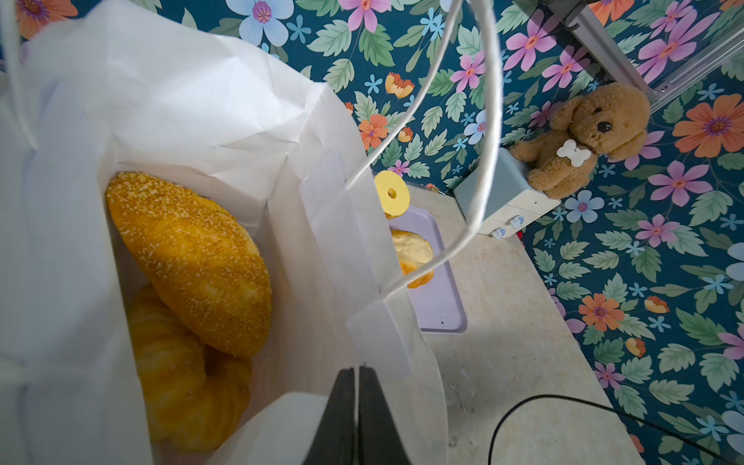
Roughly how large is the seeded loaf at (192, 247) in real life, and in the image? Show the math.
True size ≈ 14.9 cm
Endpoints: (143, 173), (259, 349)
Size in the image = sqrt((259 - 143)^2 + (349 - 173)^2) = 211 px
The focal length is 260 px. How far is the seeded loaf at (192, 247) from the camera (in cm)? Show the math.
Distance = focal length * true size / size in the image = 260 * 14.9 / 211 = 18.4 cm
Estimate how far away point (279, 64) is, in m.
0.159
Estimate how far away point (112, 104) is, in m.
0.134
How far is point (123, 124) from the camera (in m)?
0.147
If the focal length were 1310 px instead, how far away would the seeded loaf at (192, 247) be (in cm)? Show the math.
Distance = focal length * true size / size in the image = 1310 * 14.9 / 211 = 92.5 cm
